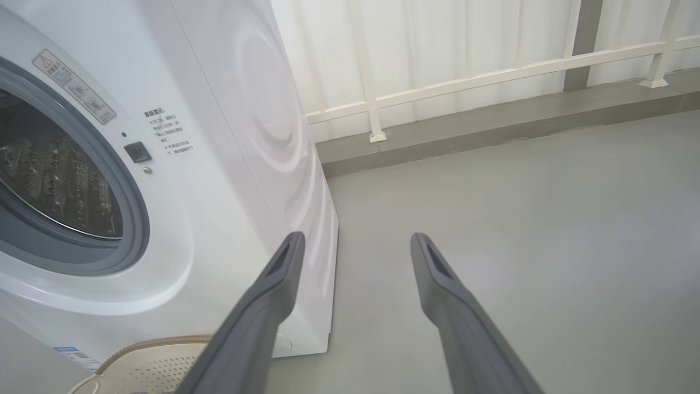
Depth to the surface at [225, 110], please. Give it in centimeters.
Answer:
31.5
The surface at [322, 49] vs the surface at [184, 168]: is the first one nearer the camera?
Answer:
No
Is it the surface at [100, 119] or the white railing located at [493, 76] that's farther from the camera?
Answer:
white railing located at [493, 76]
From where the camera stands, is the surface at [95, 129] or the surface at [493, 136] closer?
Answer:
surface at [95, 129]
Tell me the distance between the camera and the surface at [460, 381]. Give it in centimeters.
Answer:
6.6
For the log: distance between the surface at [100, 119] and the white railing located at [493, 76], in centimeters?
Answer:
125.9
